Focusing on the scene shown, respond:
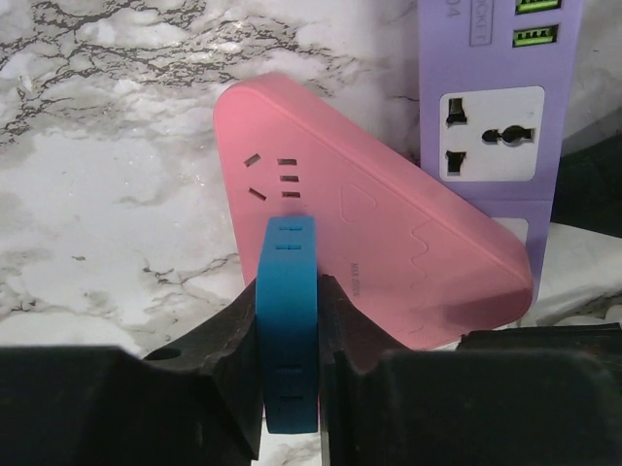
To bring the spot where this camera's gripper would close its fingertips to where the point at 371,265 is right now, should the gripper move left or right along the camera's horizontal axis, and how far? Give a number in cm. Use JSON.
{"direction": "right", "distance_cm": 2.9}

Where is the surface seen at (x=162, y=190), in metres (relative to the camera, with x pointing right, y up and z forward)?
(-0.071, 0.022, 0.178)

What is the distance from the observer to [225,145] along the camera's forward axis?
0.446 ft

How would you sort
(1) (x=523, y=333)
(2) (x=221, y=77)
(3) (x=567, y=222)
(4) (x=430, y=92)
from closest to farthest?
(1) (x=523, y=333)
(4) (x=430, y=92)
(2) (x=221, y=77)
(3) (x=567, y=222)

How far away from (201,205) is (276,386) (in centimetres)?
10.2

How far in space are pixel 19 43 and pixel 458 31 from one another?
0.165 metres

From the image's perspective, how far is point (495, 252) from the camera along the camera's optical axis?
0.133 metres

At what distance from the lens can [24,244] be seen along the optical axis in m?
0.186

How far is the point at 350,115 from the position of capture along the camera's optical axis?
16.9cm

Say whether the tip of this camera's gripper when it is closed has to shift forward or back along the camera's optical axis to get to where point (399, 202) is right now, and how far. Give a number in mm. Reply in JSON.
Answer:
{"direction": "back", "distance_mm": 19}

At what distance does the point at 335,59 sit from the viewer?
0.518 feet

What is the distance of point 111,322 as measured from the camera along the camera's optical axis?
0.690 ft

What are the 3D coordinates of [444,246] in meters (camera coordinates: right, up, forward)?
(0.046, -0.003, 0.134)

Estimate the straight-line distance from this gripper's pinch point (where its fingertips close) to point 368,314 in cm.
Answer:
3.4

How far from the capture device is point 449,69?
0.429 feet

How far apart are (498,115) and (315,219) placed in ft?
0.245

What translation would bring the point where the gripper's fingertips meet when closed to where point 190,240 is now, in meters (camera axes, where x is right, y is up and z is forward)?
(-0.055, 0.017, 0.042)

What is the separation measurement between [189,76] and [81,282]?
0.121 m

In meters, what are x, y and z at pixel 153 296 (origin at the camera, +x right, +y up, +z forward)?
(-0.087, -0.032, 0.204)

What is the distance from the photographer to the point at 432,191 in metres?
0.137

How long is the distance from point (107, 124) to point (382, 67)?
0.397 feet

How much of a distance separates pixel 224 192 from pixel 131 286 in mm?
75

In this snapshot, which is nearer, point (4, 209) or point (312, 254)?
point (312, 254)

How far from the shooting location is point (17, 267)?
0.628 feet

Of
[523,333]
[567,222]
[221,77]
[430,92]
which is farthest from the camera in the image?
[567,222]

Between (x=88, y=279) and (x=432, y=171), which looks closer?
(x=432, y=171)

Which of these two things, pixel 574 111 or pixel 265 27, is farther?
pixel 574 111
